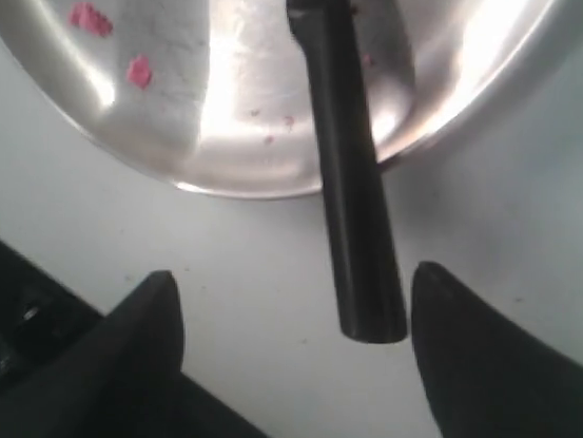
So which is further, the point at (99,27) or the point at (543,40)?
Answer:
I'd go with the point at (99,27).
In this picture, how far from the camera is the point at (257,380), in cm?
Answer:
I'd estimate 27.0 centimeters.
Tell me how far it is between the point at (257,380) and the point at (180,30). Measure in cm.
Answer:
I get 17.3 centimeters.
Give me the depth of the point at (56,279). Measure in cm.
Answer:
Approximately 32.5 centimeters.
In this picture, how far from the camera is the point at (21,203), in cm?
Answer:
Estimated at 31.7 centimeters.
